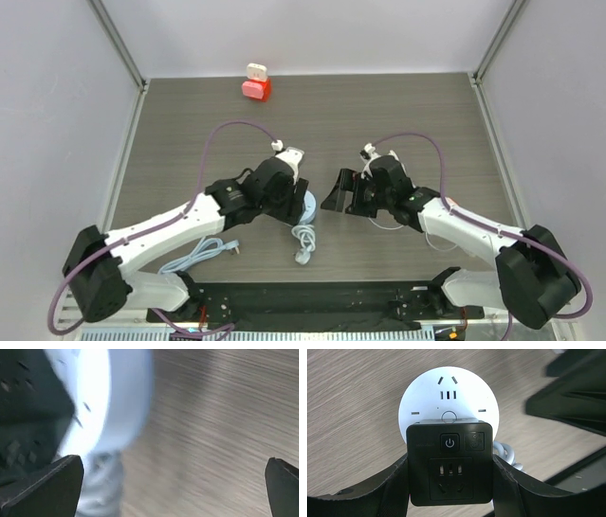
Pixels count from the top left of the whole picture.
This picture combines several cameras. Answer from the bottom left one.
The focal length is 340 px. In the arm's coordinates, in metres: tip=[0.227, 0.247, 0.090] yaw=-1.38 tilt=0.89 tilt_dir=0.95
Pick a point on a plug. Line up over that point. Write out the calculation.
Plug: pixel (124, 362)
Spot straight below the gripper: (259, 425)
Error right in the image ≈ -0.037 m
Error up in the image ≈ 0.041 m
Image right, in the arm's axes = (cos(yaw), sin(yaw)) = (cos(-1.38), sin(-1.38)) = (0.190, -0.982)
Image up, in the arm's axes = (-sin(yaw), cos(yaw)) = (0.982, 0.190)
Move = error right × image right + error up × image up = -0.037 × (0.190, -0.982) + 0.041 × (0.982, 0.190) = (0.033, 0.044) m
New position = tip + move = (0.227, 0.247) + (0.033, 0.044) = (0.260, 0.291) m
Distance to move = √(0.033² + 0.044²) = 0.055 m
Lined up before the move (within 0.02 m)? 0.055 ≥ 0.02, so no
